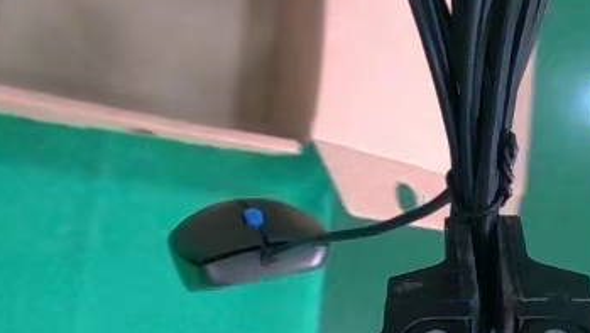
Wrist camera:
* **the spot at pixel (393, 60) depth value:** 502 millimeters
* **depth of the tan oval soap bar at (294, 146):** tan oval soap bar not visible
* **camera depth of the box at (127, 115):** 425 millimeters
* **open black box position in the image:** not in this picture
